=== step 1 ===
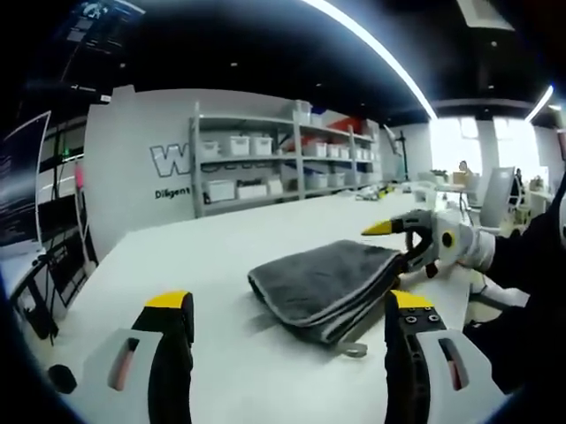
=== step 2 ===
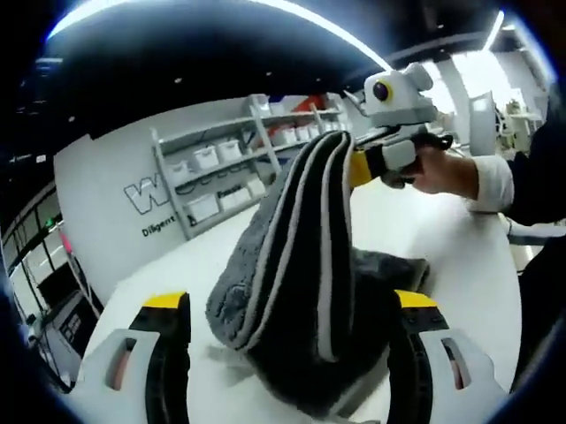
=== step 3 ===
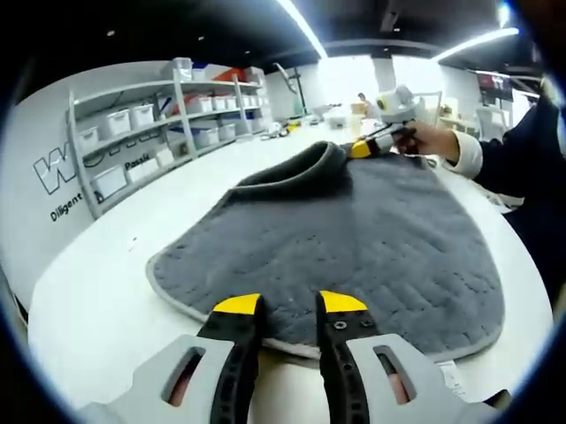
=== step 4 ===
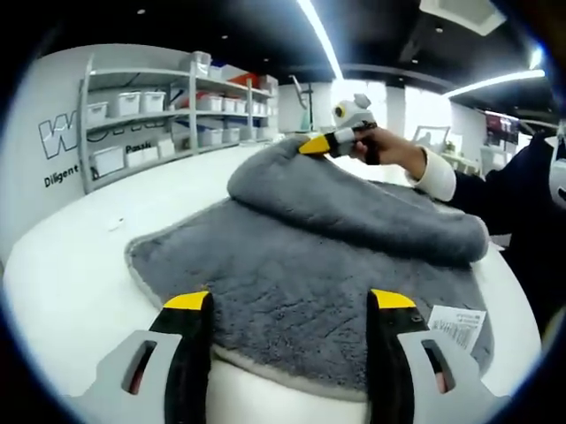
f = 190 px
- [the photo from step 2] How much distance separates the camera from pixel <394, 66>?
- 345 cm.
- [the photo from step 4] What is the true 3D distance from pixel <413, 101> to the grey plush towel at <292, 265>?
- 641 cm.
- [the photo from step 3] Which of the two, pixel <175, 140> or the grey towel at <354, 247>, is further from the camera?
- Pixel <175, 140>.
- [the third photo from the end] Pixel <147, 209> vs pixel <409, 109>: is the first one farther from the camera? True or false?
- True.
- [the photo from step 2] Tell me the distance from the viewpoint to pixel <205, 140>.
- 255 cm.
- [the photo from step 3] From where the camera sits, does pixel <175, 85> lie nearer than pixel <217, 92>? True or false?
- True.
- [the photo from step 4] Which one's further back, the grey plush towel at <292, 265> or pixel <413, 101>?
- Pixel <413, 101>.
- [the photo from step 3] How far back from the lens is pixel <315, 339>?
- 9 cm.
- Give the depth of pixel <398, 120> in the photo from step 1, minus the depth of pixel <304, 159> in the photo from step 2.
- 436 cm.
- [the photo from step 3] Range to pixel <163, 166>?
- 201 cm.
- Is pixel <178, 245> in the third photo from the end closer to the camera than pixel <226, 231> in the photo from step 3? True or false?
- False.
